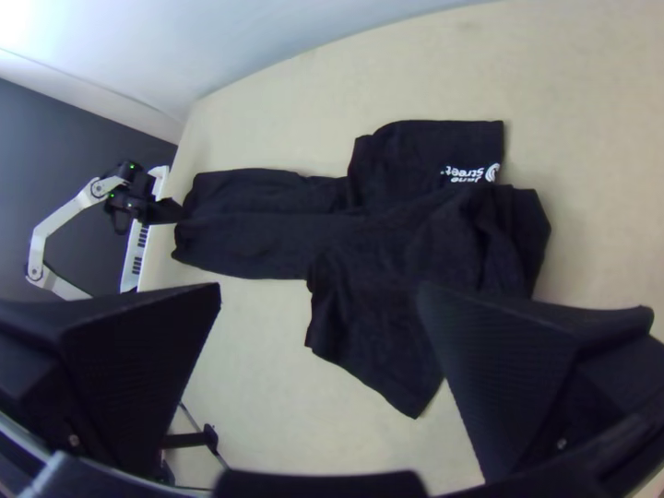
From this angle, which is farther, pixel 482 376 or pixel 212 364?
pixel 212 364

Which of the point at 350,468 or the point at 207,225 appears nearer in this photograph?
the point at 350,468

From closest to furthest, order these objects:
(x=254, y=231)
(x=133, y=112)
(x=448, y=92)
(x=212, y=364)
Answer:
(x=448, y=92) → (x=254, y=231) → (x=212, y=364) → (x=133, y=112)

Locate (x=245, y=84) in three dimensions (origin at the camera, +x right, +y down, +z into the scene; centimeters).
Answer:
(-19.9, -37.6, 63.9)

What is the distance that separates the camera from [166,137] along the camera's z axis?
5.157 feet

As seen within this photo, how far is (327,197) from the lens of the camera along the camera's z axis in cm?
35.5

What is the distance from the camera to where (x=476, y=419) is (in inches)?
2.92

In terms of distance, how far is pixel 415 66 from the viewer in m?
0.33

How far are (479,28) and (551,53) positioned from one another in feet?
0.32

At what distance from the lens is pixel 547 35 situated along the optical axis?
0.21 metres

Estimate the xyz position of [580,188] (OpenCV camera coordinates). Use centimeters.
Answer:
(20.5, -4.2, 19.7)

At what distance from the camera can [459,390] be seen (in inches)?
3.30

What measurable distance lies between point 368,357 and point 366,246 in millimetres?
114

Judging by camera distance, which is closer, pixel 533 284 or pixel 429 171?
pixel 533 284

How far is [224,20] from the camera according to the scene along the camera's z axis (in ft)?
1.60

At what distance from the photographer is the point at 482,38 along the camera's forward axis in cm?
26.8

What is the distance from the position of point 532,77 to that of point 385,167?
187 millimetres

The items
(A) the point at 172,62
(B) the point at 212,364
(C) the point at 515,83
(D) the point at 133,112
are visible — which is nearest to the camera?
(C) the point at 515,83

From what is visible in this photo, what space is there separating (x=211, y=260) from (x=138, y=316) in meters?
0.53

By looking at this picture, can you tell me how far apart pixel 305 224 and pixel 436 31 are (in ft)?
0.97

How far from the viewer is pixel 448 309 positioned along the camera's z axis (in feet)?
0.29

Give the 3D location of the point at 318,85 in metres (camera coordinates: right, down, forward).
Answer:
(-0.020, -0.256, 0.451)

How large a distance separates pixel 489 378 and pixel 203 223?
57.4 centimetres
